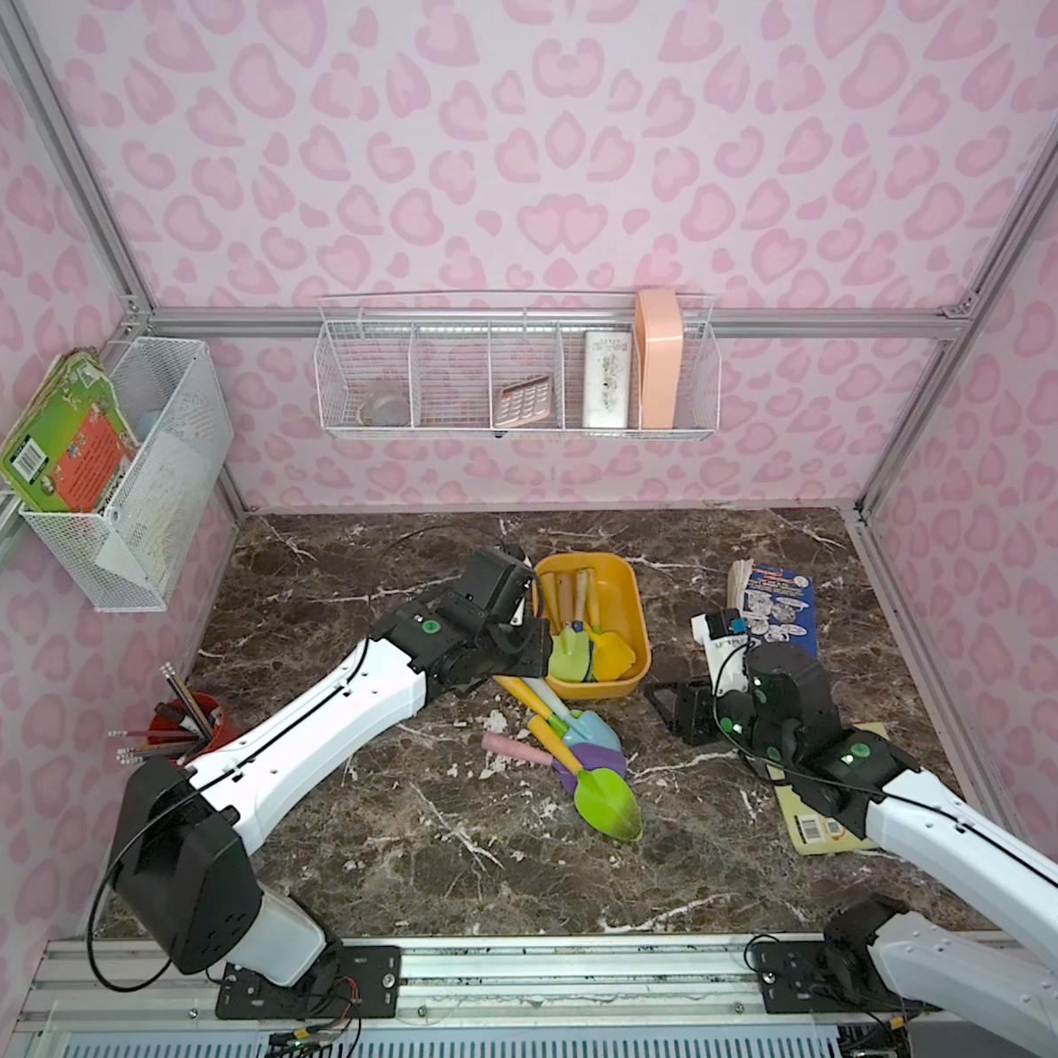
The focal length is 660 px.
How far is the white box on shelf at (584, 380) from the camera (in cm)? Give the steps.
Actual size ~ 13.7 cm
Opposite edges: (584, 331), (584, 428)
Size in the image = 428 - 331 = 97 px
Distance from the camera = focal length * actual size / size in the image = 660 * 13.7 / 97 = 93.2 cm
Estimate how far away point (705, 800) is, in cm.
88.9
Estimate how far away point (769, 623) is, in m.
1.037
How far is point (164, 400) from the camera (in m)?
0.814
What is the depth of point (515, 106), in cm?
79.3
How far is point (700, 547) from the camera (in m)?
1.177
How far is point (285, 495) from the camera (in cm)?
125.9
